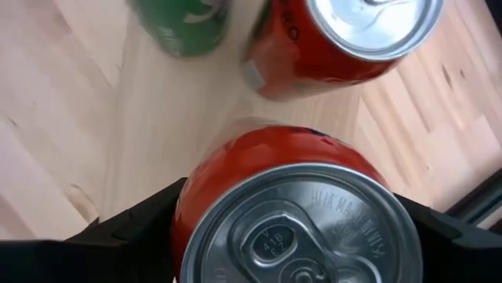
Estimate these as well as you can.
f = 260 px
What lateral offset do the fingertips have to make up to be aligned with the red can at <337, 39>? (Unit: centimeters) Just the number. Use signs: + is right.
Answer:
2.0
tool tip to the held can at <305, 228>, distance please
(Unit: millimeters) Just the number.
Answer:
46
